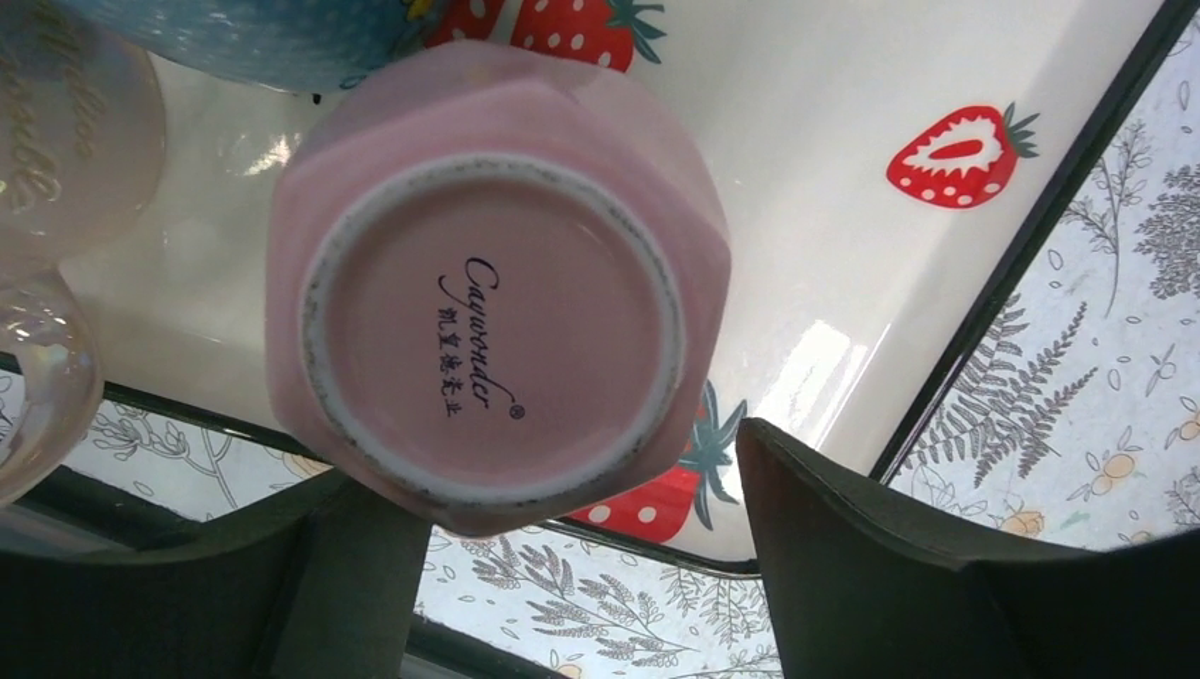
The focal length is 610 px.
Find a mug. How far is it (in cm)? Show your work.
Pixel: (497, 248)
Edge pixels: (270, 242), (713, 341)
Span in the image = √((713 - 270)² + (341 - 242)²) = 454 px
Physical span ≈ 6.1 cm
Depth = focal length × physical span / span in the image = 610 × 6.1 / 454 = 8.2 cm
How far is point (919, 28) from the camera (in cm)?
17.1
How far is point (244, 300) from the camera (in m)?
0.179
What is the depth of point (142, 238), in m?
0.171
